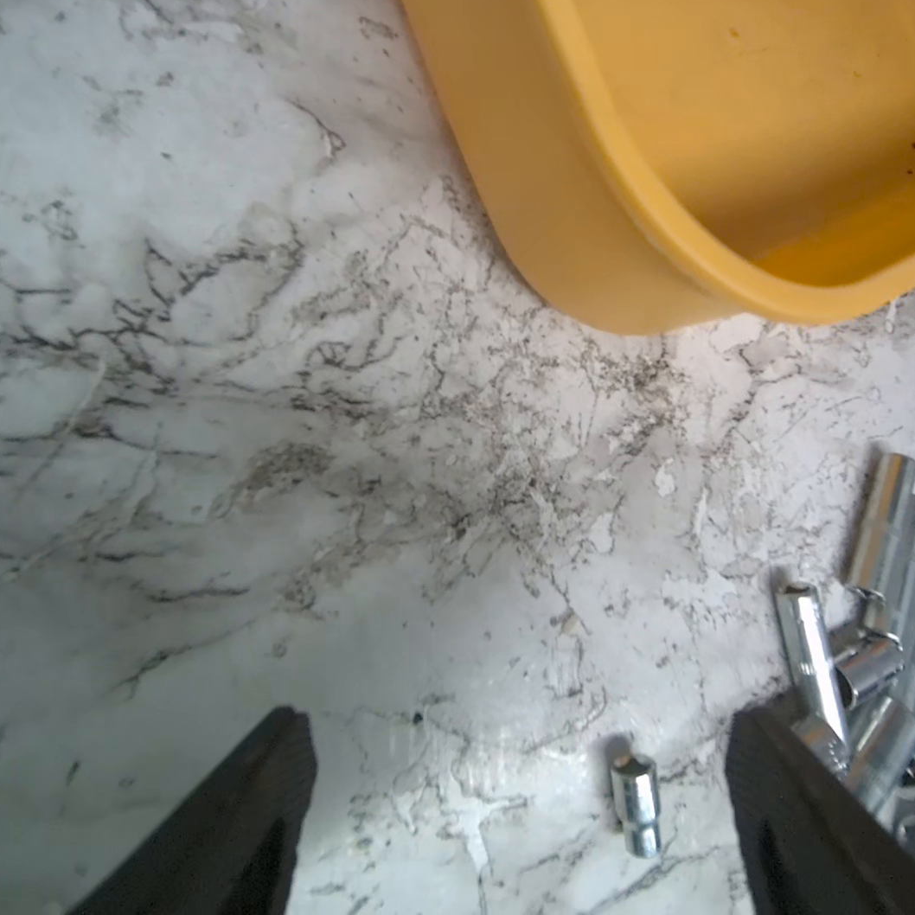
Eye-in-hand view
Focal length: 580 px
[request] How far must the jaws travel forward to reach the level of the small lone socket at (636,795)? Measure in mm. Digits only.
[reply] 23
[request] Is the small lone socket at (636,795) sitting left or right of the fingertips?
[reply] right
